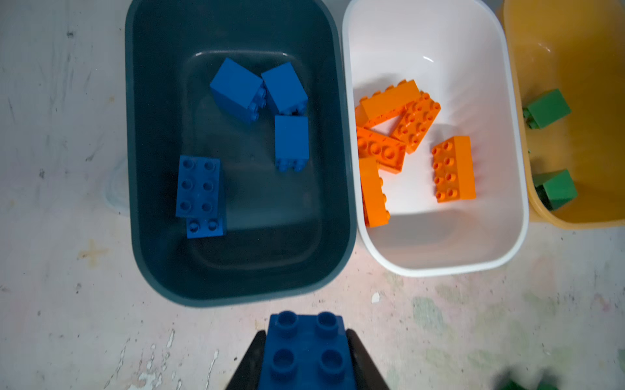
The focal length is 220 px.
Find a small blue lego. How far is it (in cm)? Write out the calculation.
Position in the image: (287, 98)
Edges: (267, 100), (301, 85)
Size in the image = √((301 − 267)² + (100 − 85)²) = 37 px
Actual size ≈ 3.6 cm
Depth = focal length × actual size ÷ size in the image = 220 × 3.6 ÷ 37 = 21.4 cm
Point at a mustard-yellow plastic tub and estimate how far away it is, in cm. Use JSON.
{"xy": [565, 37], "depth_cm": 26.5}
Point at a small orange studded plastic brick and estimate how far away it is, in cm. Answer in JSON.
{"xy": [454, 180], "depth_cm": 23.3}
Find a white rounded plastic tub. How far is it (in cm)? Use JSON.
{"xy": [437, 42], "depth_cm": 24.2}
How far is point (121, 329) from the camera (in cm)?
20.6
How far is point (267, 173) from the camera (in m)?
0.23
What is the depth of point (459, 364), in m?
0.25
